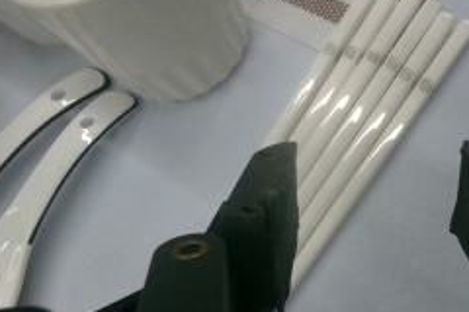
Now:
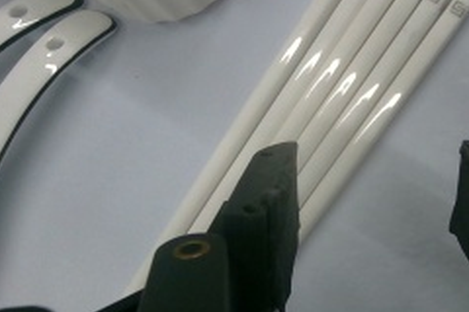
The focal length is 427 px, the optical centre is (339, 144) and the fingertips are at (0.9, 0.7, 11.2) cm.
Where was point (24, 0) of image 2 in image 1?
[63, 85]
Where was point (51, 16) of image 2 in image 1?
[85, 97]
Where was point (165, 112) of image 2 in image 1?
[178, 177]
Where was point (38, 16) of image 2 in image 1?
[74, 97]
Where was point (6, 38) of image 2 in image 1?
[48, 117]
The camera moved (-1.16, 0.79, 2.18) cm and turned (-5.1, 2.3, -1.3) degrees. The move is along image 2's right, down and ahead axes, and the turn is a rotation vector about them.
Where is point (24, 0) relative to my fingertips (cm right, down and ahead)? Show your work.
In image 1: (63, 85)
Lens distortion: small
Without the rotation = (63, 85) rotated by (5.1, -2.3, 1.3) degrees = (35, 37)
Shift in y = 37 - 0 = 37 px
Pixels from centre = 37 - 144 = -107 px
Depth = (focal length * move down - pixels from centre * move ahead) / shift = (427 * 0.79 - (-107) * 2.18) / 37 = (337.33 - (-233.26)) / 37 = 570.59 / 37 = 15.4 cm
Right of the camera ~ -11.5 cm
Down from the camera ~ -5.3 cm
From the fingertips = (right, down, depth) - fingertips = (-11.5, -5.3, 15.4) - (0.9, 0.7, 11.2) = (-12.4, -6.0, 4.2) cm
Would the fingertips close on that exact spot? no
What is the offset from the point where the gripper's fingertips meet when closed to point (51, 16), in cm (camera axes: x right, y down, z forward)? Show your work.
In image 1: (85, 97)
Lens distortion: small
Without the rotation = (85, 97) rotated by (5.1, -2.3, 1.3) degrees = (59, 50)
Shift in y = 50 - 16 = 34 px
Pixels from centre = 50 - 144 = -94 px
Depth = (focal length * move down - pixels from centre * move ahead) / shift = (427 * 0.79 - (-94) * 2.18) / 34 = (337.33 - (-204.92)) / 34 = 542.25 / 34 = 15.9 cm
Right of the camera = (x - centre x) * depth / focal length = (51 - 339) * 15.9 / 427 = -10.7 cm
Down from the camera = (y - centre y) * depth / focal length = (16 - 144) * 15.9 / 427 = -4.8 cm
From the fingertips = (right, down, depth) - fingertips = (-10.7, -4.8, 15.9) - (0.9, 0.7, 11.2) = (-11.6, -5.5, 4.7) cm
Would the fingertips close on that exact spot? no
